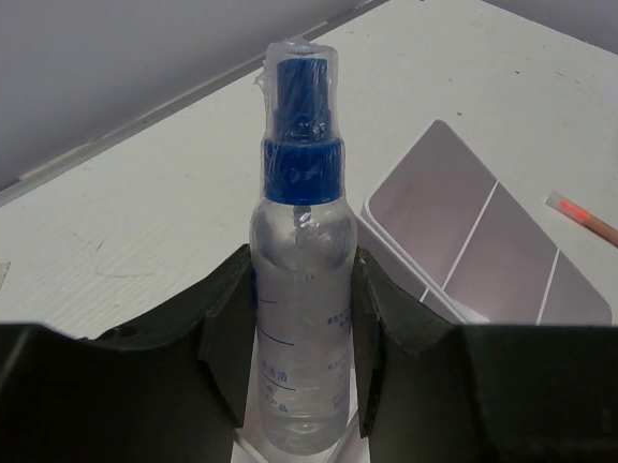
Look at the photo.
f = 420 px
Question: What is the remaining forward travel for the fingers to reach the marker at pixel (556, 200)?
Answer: 185 mm

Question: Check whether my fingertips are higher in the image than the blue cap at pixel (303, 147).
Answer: no

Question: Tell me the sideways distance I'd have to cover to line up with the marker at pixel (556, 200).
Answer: 235 mm to the right

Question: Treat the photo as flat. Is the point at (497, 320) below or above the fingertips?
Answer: below

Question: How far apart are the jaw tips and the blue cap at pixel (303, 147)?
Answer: 50 mm

